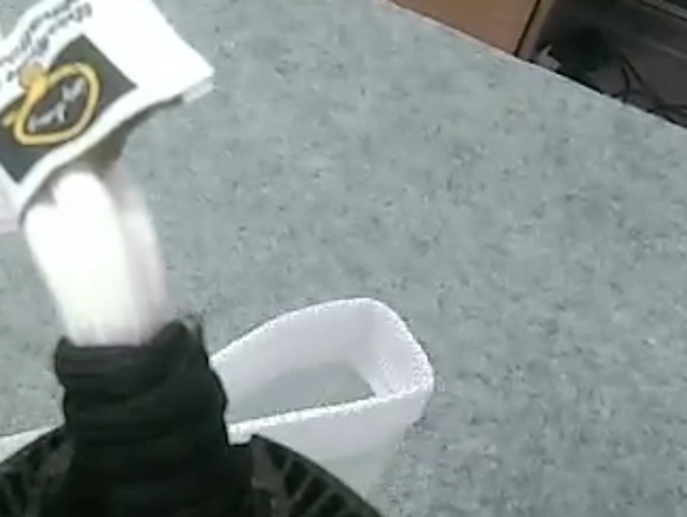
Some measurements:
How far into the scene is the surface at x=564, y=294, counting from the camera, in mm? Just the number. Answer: 436
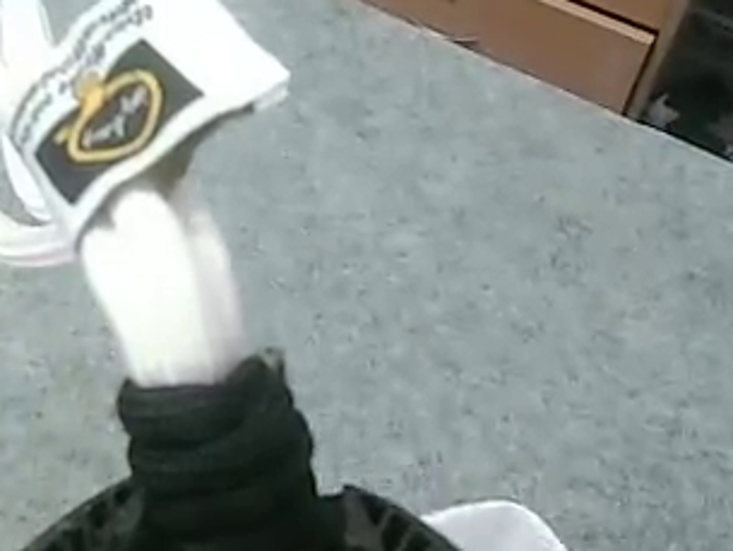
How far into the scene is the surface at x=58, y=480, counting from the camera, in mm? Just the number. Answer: 381
